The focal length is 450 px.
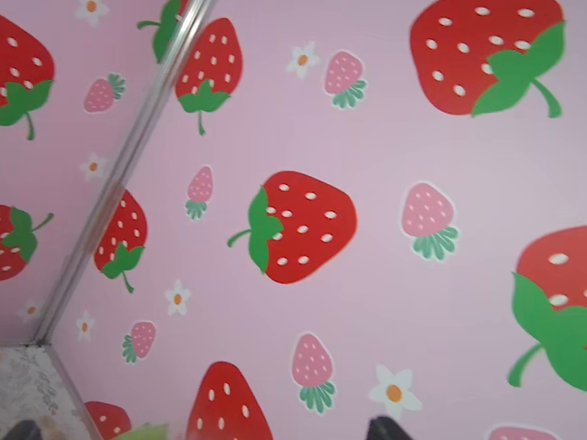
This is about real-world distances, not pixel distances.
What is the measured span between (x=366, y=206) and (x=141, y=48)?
1.741ft

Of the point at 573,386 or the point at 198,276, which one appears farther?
the point at 198,276

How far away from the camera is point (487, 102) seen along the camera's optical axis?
2.036 feet

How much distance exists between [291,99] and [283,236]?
0.715 feet

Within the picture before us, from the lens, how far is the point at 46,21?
2.255ft

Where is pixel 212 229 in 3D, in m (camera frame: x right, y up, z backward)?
(-0.149, -0.015, -0.801)

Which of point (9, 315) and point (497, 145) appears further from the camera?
point (9, 315)

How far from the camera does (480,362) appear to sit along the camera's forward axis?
0.574 metres

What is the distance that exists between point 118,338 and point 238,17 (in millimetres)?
638

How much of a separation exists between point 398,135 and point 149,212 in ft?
1.628

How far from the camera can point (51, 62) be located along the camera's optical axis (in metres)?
0.725

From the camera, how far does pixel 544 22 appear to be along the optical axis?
60.6cm

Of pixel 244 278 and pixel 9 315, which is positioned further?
pixel 9 315

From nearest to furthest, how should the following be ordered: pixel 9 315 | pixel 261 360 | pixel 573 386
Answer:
pixel 573 386
pixel 261 360
pixel 9 315

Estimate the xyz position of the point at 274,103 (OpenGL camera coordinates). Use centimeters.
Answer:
(-3.6, 18.8, -78.1)

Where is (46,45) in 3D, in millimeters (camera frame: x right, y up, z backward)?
(-428, 283, -705)

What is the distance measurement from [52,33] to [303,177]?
48.9 cm

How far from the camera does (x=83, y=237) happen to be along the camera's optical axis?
93.4 cm

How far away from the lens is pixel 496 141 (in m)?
0.607

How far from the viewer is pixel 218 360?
74.8 cm

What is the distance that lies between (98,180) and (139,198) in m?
0.102

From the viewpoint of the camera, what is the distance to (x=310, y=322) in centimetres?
68.3

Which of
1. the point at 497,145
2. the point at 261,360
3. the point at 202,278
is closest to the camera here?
the point at 497,145
